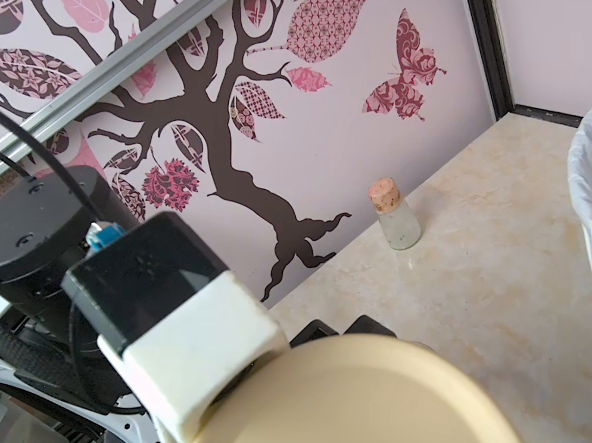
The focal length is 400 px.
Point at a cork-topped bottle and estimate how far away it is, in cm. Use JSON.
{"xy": [396, 217], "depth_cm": 67.3}
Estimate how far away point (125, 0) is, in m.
0.539
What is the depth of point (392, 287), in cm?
66.3
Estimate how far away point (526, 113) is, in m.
0.797
